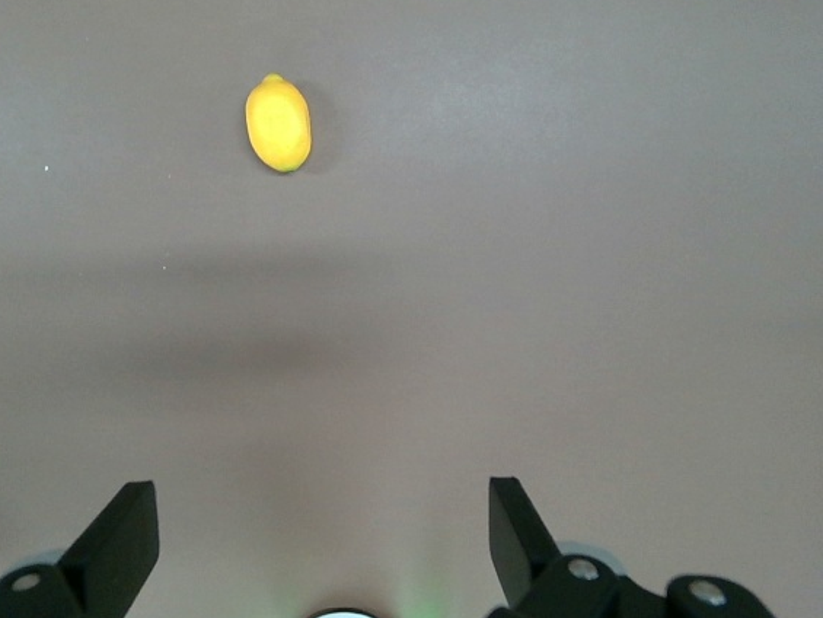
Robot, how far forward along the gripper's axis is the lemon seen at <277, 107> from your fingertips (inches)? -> 14.9in
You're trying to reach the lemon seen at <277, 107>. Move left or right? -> left
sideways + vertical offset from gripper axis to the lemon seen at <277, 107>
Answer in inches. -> left by 2.4in, up by 7.1in
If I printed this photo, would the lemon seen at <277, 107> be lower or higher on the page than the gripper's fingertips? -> higher
